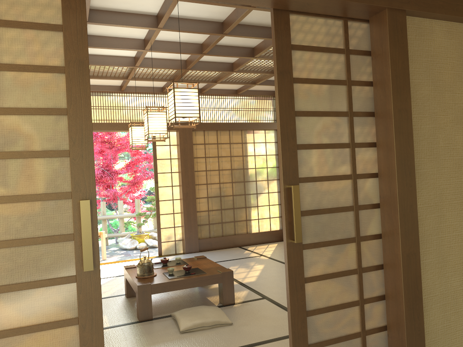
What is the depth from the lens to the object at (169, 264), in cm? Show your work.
Edge pixels: (153, 266), (185, 262)
Physical size across the view ≈ 38.9 cm
Apparent size = √((185 - 153)² + (266 - 262)²) = 32 px
Focal length ≈ 400 px
Distance from the camera = focal length × physical size / apparent size = 400 × 38.9 / 32 = 486.2 cm
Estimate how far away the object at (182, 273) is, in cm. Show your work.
Edge pixels: (165, 275), (203, 270)
Physical size across the view ≈ 40.7 cm
Apparent size = √((203 - 165)² + (275 - 270)²) = 38 px
Distance from the camera = focal length × physical size / apparent size = 400 × 40.7 / 38 = 428.4 cm
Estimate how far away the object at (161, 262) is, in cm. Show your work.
Edge pixels: (154, 263), (169, 262)
Physical size across the view ≈ 18.7 cm
Apparent size = √((169 - 154)² + (263 - 262)²) = 15 px
Distance from the camera = focal length × physical size / apparent size = 400 × 18.7 / 15 = 498.7 cm
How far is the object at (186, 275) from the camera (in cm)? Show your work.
Edge pixels: (177, 276), (195, 273)
Physical size across the view ≈ 18.6 cm
Apparent size = √((195 - 177)² + (276 - 273)²) = 18 px
Distance from the camera = focal length × physical size / apparent size = 400 × 18.6 / 18 = 413.3 cm
